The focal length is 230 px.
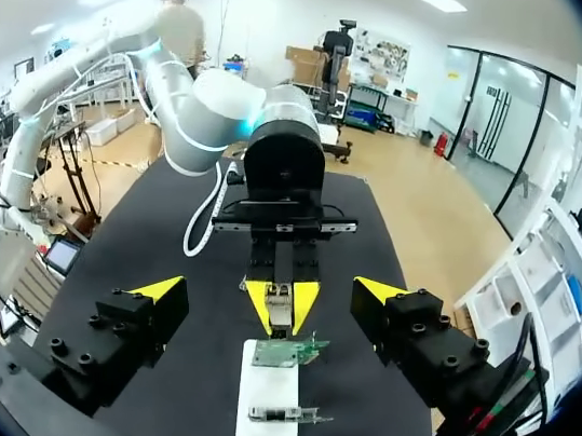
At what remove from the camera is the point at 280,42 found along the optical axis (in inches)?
116.53

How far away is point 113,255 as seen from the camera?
34.7 centimetres

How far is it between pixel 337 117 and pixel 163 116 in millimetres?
3293

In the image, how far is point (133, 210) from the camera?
0.443m

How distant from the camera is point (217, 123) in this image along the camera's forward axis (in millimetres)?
285

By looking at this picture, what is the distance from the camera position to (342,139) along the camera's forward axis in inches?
116.41

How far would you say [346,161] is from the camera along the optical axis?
2.470 m

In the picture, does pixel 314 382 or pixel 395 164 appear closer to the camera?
pixel 314 382

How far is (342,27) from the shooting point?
1.684 m

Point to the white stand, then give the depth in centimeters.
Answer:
[268, 385], 25.3 centimeters

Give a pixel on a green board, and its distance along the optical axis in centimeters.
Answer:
[287,352], 20.2 centimeters

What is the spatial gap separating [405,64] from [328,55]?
2703mm

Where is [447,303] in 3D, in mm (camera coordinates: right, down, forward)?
(1092, 617, 1232)

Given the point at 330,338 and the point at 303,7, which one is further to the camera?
the point at 303,7

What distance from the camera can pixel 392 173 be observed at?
247.4 centimetres

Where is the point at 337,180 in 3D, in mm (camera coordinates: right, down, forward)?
(142, -112, 680)

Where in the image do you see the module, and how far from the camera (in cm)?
[280, 311], 14.9 cm

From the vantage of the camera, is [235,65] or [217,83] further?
[235,65]

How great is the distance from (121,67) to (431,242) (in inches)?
216.21

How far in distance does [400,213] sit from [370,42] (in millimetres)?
3324
